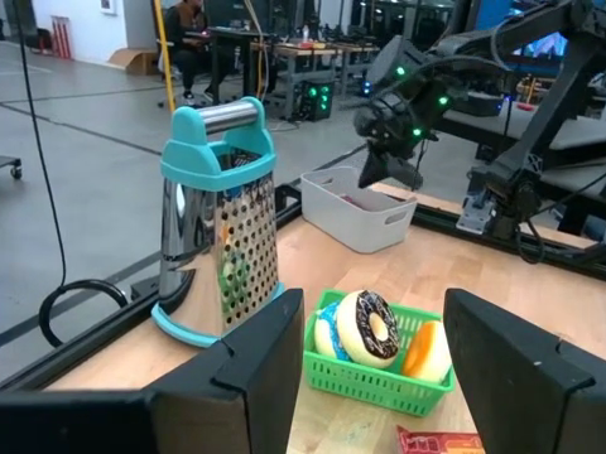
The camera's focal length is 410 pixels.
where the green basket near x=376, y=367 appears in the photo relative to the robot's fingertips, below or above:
Below
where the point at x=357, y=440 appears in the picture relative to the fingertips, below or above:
Below
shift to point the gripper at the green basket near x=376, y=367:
Right: 0.03 m; down: 0.21 m
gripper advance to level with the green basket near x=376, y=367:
0.23 m
